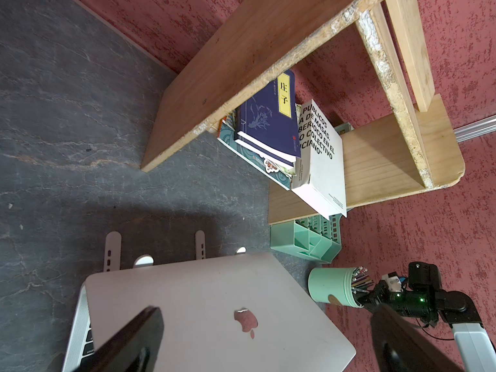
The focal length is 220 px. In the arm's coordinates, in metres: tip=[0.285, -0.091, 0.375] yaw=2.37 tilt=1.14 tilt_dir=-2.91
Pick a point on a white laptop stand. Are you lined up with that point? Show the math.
White laptop stand: pixel (113, 249)
Spot straight below the gripper: (113, 302)
Offset right in the picture ≈ 0.031 m
Offset up in the picture ≈ 0.070 m
Picture right, in the arm's axes = (cos(yaw), sin(yaw)) = (cos(2.37), sin(2.37)) = (-0.717, 0.697)
Picture up, in the arm's axes = (-sin(yaw), cos(yaw)) = (-0.697, -0.717)
Move = offset right × picture right + offset up × picture up = 0.031 × (-0.717, 0.697) + 0.070 × (-0.697, -0.717) = (-0.071, -0.029) m
Target = tip + move = (0.285, -0.091) + (-0.071, -0.029) = (0.214, -0.120) m
Distance to move = √((-0.071)² + (-0.029)²) = 0.077 m
Lined up (within 0.02 m)? 0.077 ≥ 0.02, so no
